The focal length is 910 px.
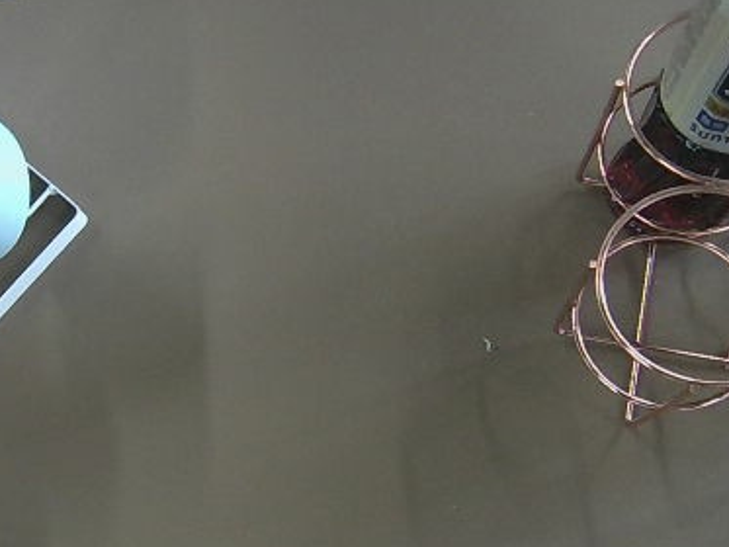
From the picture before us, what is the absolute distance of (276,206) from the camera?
1.767 ft

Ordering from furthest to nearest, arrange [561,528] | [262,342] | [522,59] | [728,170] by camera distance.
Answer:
[522,59]
[262,342]
[561,528]
[728,170]

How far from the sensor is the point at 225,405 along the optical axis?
0.503 m

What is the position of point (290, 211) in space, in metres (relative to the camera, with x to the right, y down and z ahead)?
(-0.044, -0.036, 0.537)

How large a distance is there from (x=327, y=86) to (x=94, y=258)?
0.573 feet

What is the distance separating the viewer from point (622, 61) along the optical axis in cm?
55.5

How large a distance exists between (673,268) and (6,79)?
1.377ft

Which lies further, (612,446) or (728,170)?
(612,446)

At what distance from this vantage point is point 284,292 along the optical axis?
0.522 m

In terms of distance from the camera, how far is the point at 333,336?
51.2cm

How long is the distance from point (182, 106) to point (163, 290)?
0.119m

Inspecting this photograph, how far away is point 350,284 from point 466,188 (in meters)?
0.086

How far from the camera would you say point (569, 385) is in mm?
498

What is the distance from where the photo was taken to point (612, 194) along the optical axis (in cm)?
47.5

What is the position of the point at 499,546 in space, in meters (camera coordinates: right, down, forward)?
(0.070, 0.142, 0.474)

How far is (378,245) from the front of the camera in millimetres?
528

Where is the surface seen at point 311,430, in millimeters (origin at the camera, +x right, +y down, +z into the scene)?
(-29, 87, 496)

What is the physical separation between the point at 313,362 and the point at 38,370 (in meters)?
0.163

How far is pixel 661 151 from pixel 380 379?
0.182m

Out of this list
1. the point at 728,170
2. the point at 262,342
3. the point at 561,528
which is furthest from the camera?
the point at 262,342

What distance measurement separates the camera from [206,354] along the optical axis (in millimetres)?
513

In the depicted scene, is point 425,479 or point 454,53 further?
point 454,53

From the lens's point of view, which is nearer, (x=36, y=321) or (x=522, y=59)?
(x=36, y=321)
